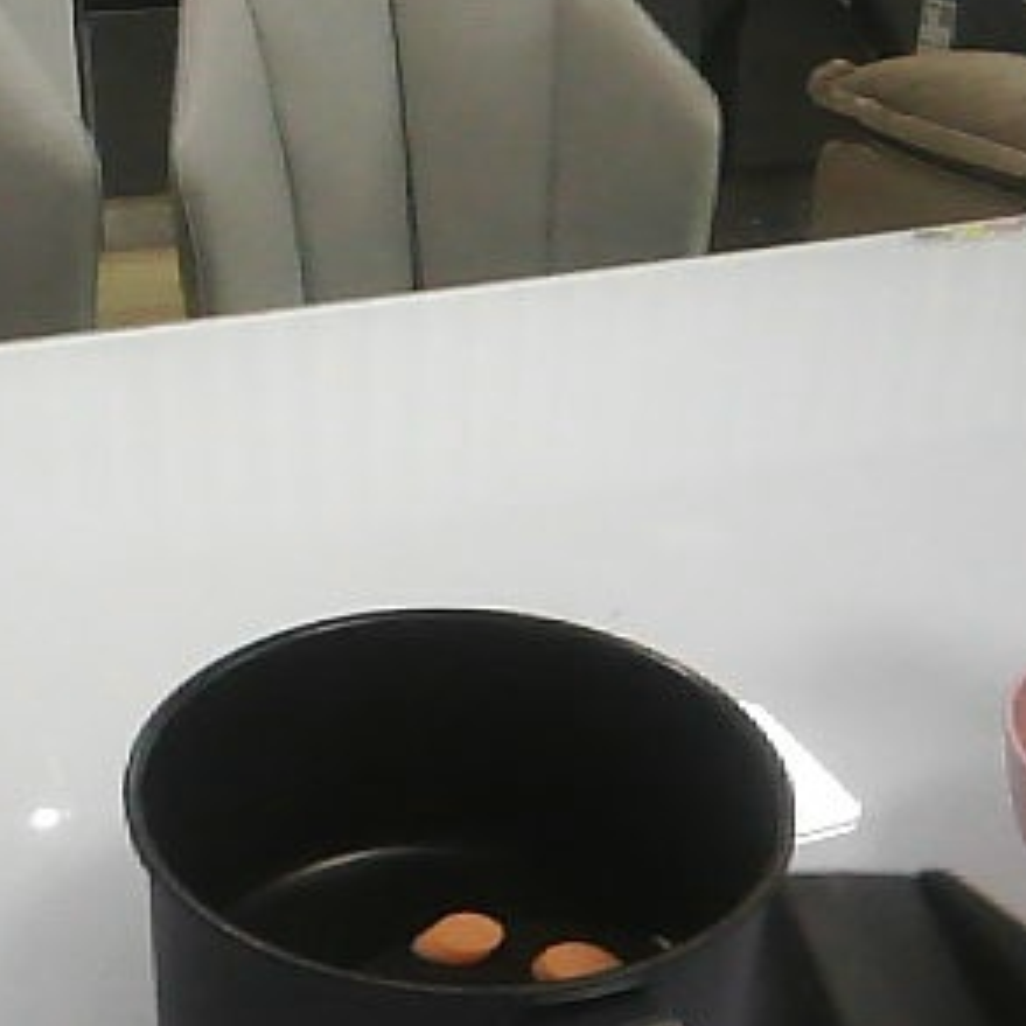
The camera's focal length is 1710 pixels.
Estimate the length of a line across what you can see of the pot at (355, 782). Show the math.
Actual size ≈ 14.0 cm
Edge pixels: (160, 1004), (730, 980)
Size in pixels = sqrt((730 - 160)^2 + (1004 - 980)^2) = 571 px
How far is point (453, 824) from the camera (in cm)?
53.7
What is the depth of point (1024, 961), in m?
0.095
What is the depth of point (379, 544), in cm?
74.4
